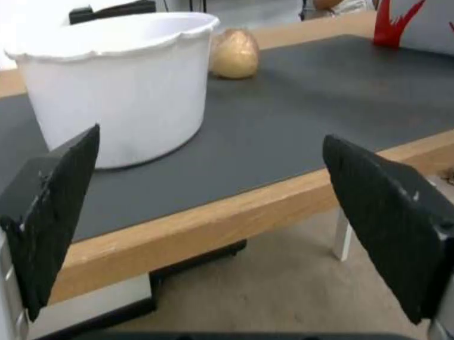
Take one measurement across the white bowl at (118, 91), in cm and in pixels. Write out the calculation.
True size ≈ 18.5 cm
Opposite edges: (33, 108), (206, 74)
Size in pixels = √((206 - 33)² + (108 - 74)²) = 176 px
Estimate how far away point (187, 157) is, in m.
0.319
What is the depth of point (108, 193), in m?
0.276
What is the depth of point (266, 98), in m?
0.434
